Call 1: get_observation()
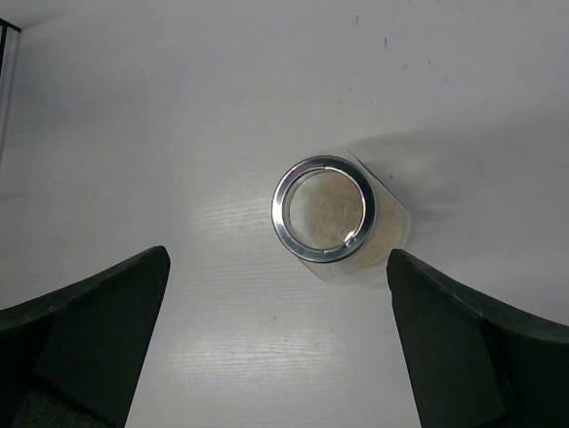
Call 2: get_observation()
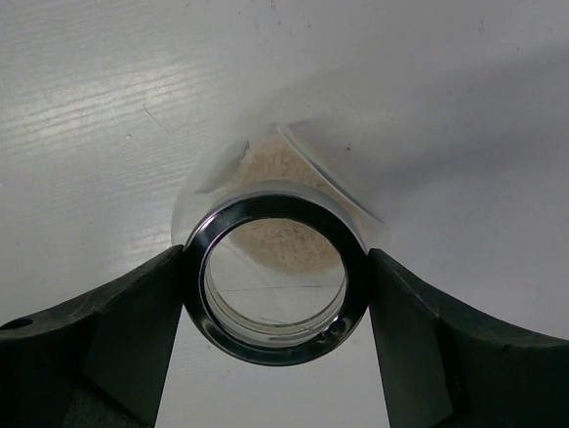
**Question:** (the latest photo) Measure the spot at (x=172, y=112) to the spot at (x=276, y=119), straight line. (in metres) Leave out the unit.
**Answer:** 0.060

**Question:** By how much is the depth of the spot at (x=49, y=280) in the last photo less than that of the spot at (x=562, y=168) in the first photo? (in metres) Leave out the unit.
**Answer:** 0.038

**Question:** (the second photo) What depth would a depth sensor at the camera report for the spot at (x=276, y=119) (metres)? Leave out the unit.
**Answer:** 0.221

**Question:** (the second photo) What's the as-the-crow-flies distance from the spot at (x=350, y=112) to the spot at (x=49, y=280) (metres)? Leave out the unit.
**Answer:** 0.219

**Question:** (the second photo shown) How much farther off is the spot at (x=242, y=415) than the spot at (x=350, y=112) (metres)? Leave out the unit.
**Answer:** 0.060

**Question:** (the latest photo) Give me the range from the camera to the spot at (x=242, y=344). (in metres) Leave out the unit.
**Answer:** 0.142

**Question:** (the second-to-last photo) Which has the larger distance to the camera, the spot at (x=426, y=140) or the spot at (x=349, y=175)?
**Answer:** spot at (x=426, y=140)

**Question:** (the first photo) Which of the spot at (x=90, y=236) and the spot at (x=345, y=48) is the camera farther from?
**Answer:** spot at (x=90, y=236)

